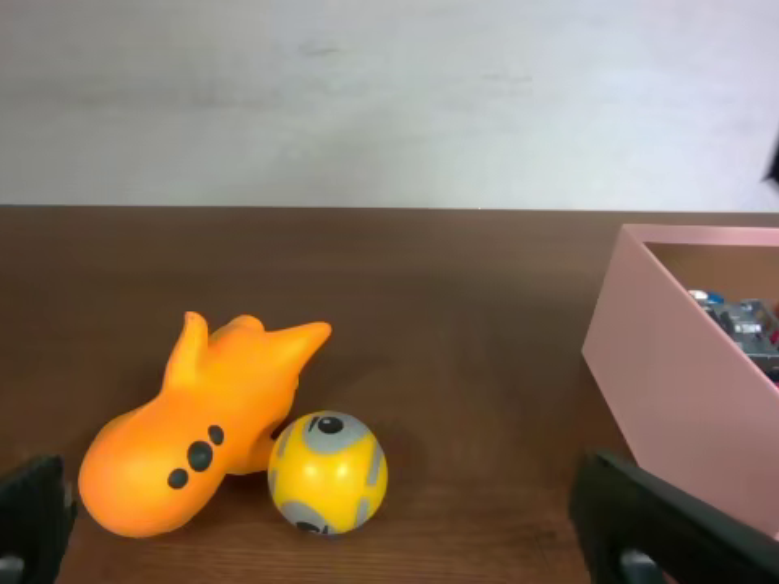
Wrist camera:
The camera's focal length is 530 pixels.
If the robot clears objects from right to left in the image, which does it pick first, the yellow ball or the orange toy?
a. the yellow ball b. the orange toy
a. the yellow ball
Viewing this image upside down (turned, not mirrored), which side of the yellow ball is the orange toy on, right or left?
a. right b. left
a. right
